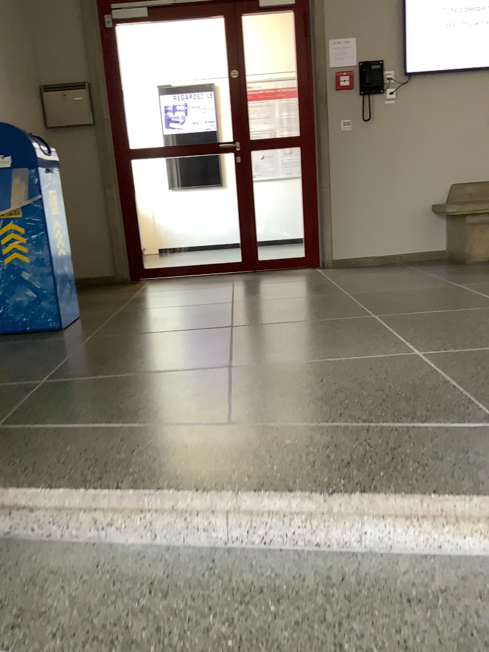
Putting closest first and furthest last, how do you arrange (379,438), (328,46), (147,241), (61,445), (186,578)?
(186,578), (379,438), (61,445), (328,46), (147,241)

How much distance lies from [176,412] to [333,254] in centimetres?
327

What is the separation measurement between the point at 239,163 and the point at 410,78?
5.02 feet

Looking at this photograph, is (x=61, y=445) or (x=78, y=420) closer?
(x=61, y=445)

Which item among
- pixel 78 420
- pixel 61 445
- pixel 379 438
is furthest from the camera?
pixel 78 420

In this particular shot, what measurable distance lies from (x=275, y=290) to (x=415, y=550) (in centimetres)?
270

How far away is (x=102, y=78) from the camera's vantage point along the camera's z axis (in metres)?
4.39

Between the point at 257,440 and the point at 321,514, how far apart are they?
0.91 ft

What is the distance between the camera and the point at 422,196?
4.59 m

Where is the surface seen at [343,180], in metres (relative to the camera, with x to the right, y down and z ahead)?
(0.85, -1.17, 4.58)

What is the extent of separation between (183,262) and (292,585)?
3947 mm

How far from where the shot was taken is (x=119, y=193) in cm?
457

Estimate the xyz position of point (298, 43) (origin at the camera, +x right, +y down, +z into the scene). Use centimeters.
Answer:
(43, -219, 431)

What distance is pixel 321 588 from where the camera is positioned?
1.13 metres

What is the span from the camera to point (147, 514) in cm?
132

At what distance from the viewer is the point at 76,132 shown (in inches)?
175

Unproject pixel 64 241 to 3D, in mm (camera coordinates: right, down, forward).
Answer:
(-998, -427, 3012)

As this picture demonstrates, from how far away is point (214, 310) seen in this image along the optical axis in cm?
321

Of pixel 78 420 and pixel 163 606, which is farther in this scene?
pixel 78 420

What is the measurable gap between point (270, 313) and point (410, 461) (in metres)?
1.80

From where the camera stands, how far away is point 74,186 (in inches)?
179

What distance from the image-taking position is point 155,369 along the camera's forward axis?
6.99 ft

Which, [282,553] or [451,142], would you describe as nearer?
[282,553]
